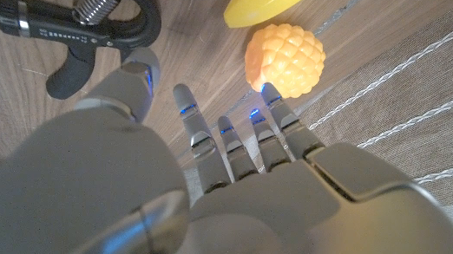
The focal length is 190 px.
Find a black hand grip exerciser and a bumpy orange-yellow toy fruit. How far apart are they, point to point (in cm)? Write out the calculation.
Black hand grip exerciser: at (78, 26), depth ≈ 15.0 cm
Bumpy orange-yellow toy fruit: at (285, 54), depth ≈ 21.0 cm
Difference across the image ≈ 17.2 cm
Depth difference = 21.0 - 15.0 = 6.0 cm
Straight-line distance = √(difference across the image² + depth difference²) = √(17.2² + 6.0²) = 18.2 cm
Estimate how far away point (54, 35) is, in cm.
14.5
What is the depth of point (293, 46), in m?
0.212
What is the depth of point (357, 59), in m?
0.432
